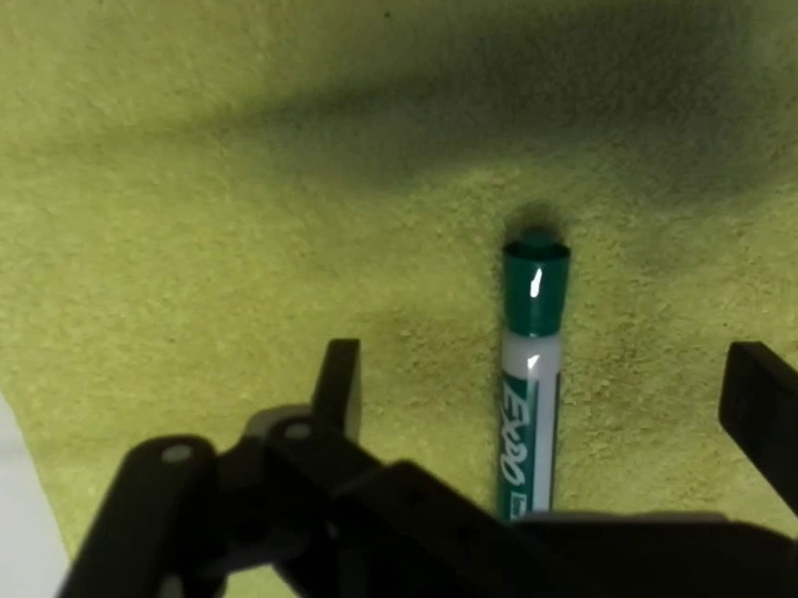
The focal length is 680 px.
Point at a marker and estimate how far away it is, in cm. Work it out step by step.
Pixel: (534, 254)
Endpoints: (502, 374), (560, 376)
Apparent size = sqrt((560 - 502)^2 + (376 - 374)^2) = 58 px
Real size: about 1.7 cm
Distance from the camera = focal length * real size / apparent size = 680 * 1.7 / 58 = 19.9 cm
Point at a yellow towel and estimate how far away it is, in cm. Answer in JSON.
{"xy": [234, 128], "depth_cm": 17.7}
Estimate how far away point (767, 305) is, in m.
0.201
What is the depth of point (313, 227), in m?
0.188
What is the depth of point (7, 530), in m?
0.225
